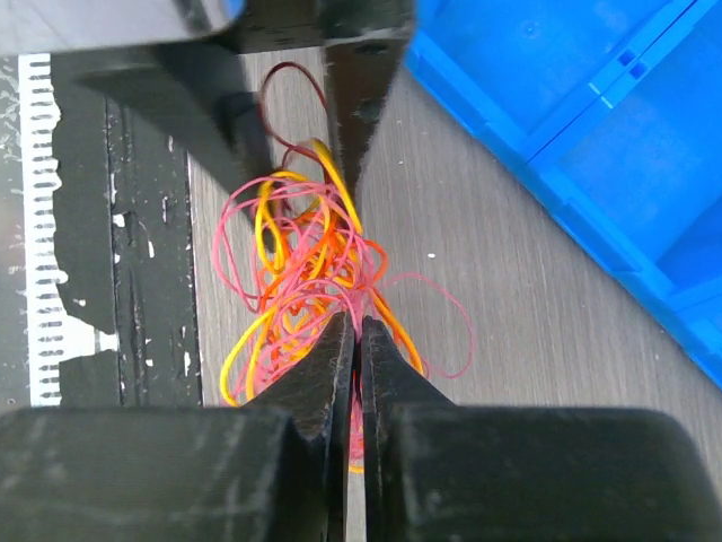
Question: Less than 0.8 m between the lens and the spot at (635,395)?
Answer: yep

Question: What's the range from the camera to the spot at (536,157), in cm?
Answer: 34.5

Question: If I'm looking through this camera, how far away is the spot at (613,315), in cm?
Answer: 40.1

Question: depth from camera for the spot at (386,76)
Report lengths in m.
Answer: 0.127

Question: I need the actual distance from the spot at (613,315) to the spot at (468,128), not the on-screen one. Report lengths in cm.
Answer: 19.6

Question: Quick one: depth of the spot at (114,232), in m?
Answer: 0.388

